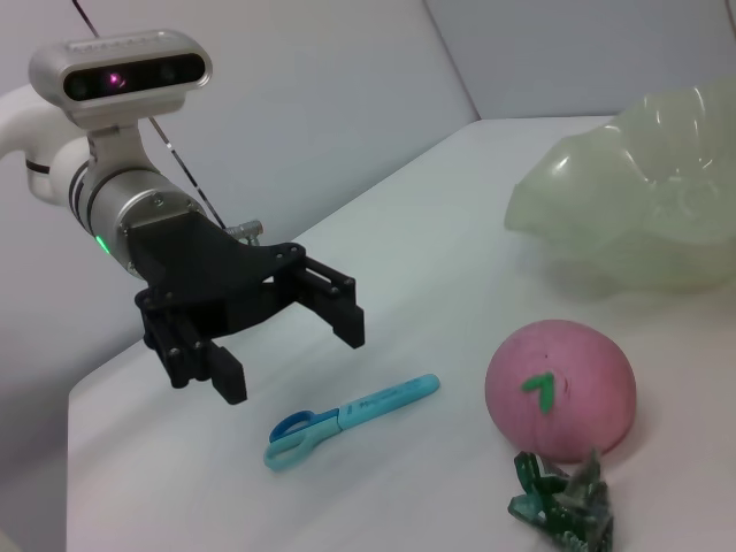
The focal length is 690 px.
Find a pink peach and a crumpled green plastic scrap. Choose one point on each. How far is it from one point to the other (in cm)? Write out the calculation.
Pink peach: at (560, 390), depth ≈ 31.1 cm
Crumpled green plastic scrap: at (564, 501), depth ≈ 28.4 cm
Offset in the image plane ≈ 4.1 cm
Depth offset = 31.1 - 28.4 = 2.7 cm
Total distance = sqrt(offset in the image plane^2 + depth offset^2) = sqrt(4.1^2 + 2.7^2) = 4.9 cm
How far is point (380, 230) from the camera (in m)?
0.731
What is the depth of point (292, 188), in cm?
87.5
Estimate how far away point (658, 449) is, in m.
0.314
